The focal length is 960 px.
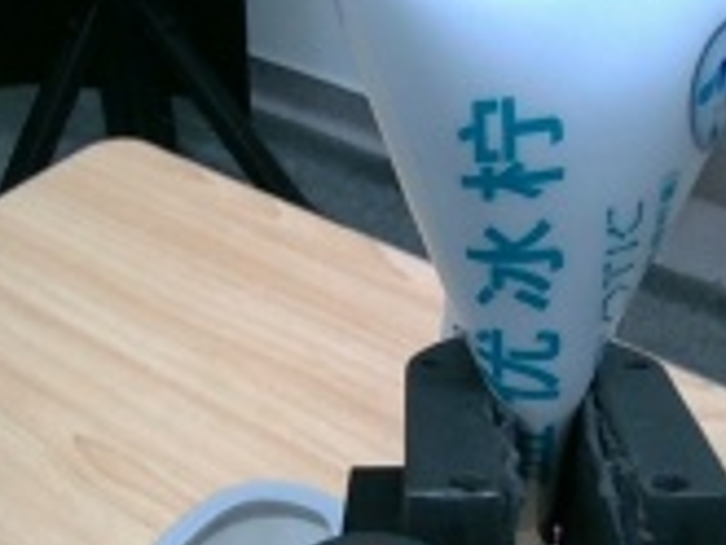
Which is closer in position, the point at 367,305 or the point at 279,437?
the point at 279,437

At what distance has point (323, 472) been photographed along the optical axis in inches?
15.15

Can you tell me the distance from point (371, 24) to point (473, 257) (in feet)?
0.066

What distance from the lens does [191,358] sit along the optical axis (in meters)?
0.437

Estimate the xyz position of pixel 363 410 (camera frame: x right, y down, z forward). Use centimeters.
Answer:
(0.1, 6.0, 41.2)

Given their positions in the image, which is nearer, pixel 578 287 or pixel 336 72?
pixel 578 287

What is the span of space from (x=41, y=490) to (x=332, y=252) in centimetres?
18.7

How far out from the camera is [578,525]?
0.288 ft

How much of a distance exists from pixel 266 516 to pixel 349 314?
0.225 metres

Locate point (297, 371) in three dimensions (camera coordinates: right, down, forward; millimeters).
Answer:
(-28, 45, 431)

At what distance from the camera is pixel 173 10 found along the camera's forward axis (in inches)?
61.61

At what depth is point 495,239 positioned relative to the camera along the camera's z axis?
0.251ft

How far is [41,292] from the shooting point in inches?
18.55

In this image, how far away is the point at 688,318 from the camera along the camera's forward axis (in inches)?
53.14

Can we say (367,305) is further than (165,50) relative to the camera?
No

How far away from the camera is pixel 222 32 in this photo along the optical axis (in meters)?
1.608

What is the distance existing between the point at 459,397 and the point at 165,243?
42.8 cm

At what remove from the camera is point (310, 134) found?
1732 mm

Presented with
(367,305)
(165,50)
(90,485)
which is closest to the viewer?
(90,485)

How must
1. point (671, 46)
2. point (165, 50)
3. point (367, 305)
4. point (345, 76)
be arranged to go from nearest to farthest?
point (671, 46) < point (367, 305) < point (165, 50) < point (345, 76)

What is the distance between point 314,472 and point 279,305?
4.12 inches

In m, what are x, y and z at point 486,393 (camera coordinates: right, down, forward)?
(0.012, 0.012, 0.090)
